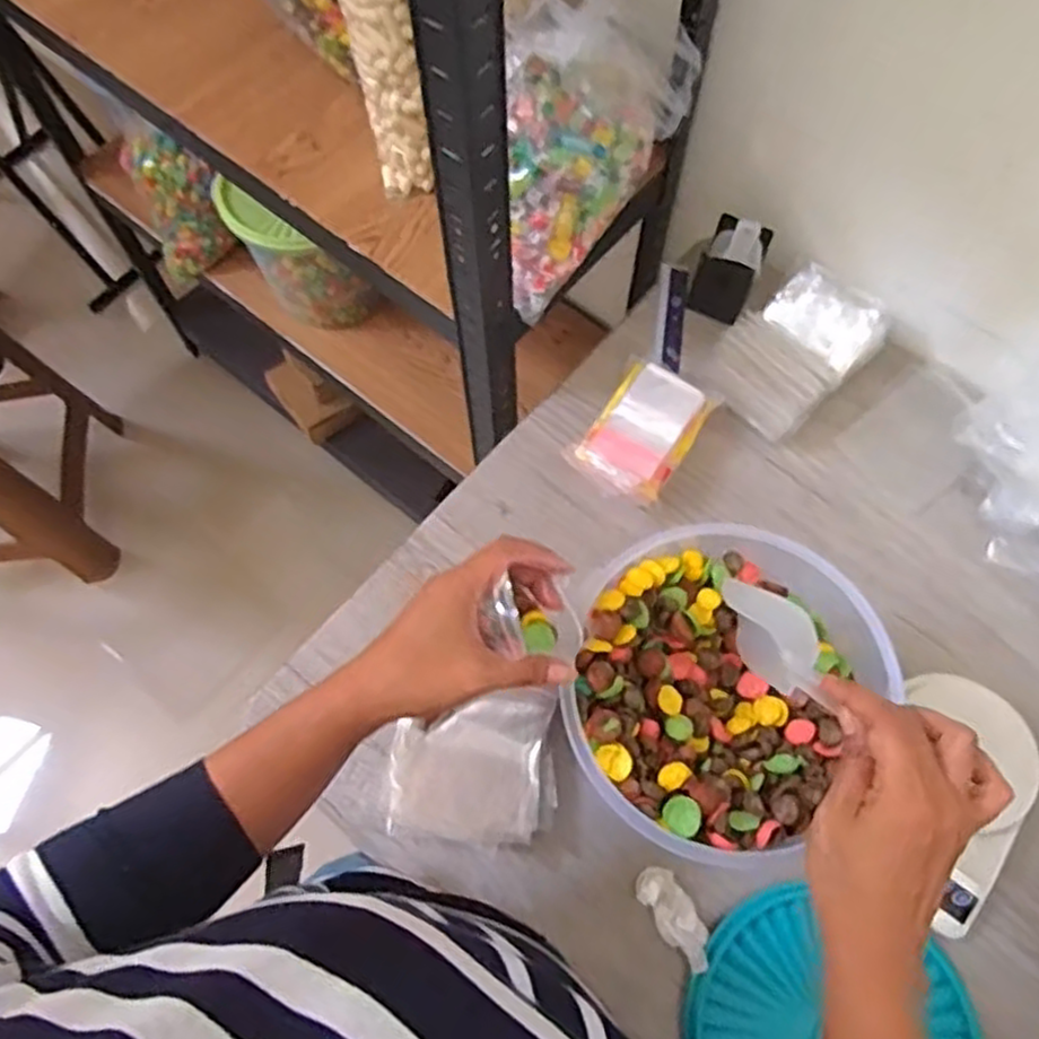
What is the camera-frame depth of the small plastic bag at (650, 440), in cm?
74.6
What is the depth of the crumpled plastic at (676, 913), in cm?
60.2
